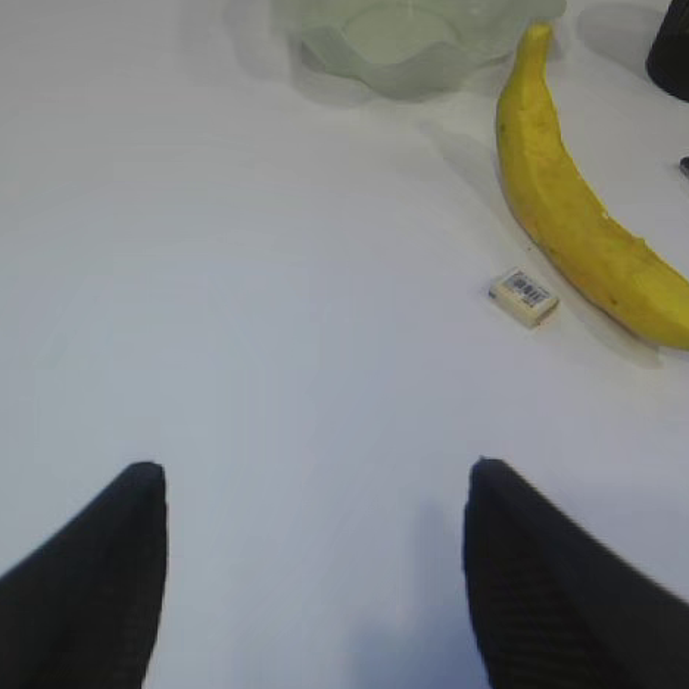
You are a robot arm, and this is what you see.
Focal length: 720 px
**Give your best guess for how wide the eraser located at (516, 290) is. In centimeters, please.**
3.3 centimeters

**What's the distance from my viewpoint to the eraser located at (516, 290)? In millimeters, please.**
408 millimeters

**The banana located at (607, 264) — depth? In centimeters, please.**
39.1 centimeters

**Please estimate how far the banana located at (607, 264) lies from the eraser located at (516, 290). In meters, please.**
0.049 meters

